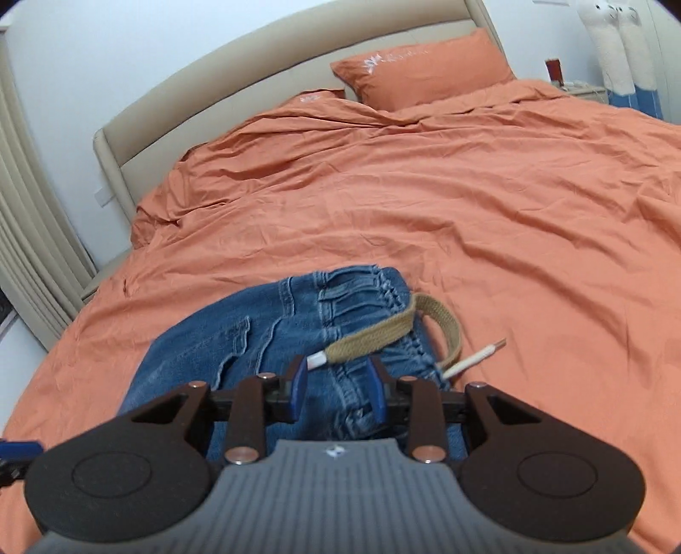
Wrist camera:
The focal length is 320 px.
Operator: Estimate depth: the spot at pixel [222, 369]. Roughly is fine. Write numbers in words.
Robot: twenty-two centimetres
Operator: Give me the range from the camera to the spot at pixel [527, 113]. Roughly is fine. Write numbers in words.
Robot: fifty-one centimetres
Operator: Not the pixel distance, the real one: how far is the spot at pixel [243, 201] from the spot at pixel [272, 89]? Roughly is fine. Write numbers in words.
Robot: sixty-six centimetres
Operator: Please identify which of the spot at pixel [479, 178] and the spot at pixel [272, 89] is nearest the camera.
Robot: the spot at pixel [479, 178]
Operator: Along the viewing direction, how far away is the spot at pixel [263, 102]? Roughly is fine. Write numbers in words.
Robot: one hundred eight centimetres
